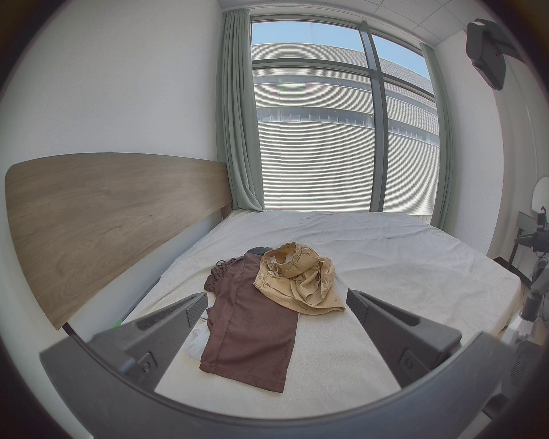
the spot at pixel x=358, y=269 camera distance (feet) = 1.8
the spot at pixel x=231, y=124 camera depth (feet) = 3.8
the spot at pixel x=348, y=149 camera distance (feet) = 4.5
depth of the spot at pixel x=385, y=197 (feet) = 4.6
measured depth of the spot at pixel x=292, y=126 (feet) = 4.3
